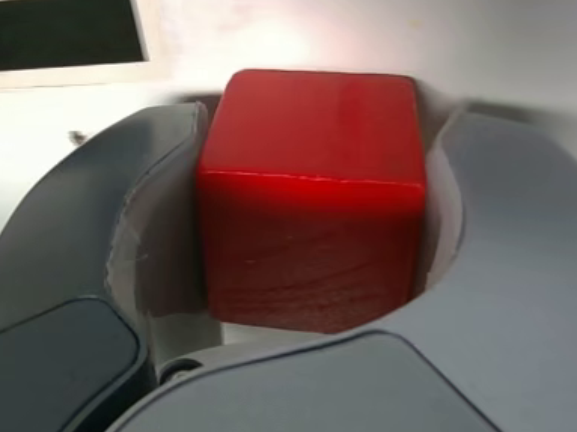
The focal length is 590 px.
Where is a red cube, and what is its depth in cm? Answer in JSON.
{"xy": [314, 194], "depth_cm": 10.5}
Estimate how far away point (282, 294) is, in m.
0.120
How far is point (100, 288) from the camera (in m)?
0.077
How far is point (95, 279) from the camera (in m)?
0.078
